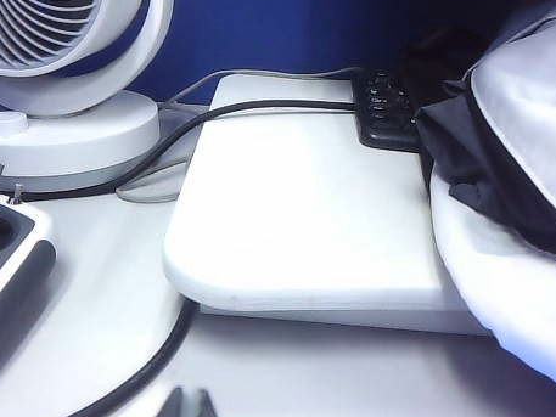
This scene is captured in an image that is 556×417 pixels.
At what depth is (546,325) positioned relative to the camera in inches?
10.17

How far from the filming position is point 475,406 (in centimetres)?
31.9

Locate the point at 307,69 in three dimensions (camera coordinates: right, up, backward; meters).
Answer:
(0.038, 0.180, -0.711)

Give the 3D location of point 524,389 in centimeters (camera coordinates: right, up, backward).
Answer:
(14.0, -10.3, -33.3)

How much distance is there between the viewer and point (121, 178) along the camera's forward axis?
1.656 feet

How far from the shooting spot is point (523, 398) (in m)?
0.327

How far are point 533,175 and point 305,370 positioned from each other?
164mm

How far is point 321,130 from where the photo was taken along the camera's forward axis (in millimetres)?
527

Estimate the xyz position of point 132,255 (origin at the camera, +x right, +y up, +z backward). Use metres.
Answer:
(-0.111, -0.036, -0.417)

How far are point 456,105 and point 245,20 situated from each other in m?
0.400

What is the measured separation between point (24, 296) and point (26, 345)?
1.18 inches

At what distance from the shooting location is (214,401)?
1.005 ft

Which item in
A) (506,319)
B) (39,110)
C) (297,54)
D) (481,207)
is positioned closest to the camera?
(506,319)

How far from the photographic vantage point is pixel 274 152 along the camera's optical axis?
0.471 meters

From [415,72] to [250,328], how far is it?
0.337 meters

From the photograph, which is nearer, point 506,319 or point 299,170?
point 506,319

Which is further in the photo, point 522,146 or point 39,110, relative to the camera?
point 39,110

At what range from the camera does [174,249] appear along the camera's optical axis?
0.328 metres

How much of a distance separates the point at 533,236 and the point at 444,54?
1.021 ft

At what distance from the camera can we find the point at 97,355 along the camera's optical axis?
32.5cm

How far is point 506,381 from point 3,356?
11.48 inches

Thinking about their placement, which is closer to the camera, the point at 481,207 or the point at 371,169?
the point at 481,207

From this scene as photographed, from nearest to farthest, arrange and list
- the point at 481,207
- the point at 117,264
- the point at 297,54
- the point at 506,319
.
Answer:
1. the point at 506,319
2. the point at 481,207
3. the point at 117,264
4. the point at 297,54
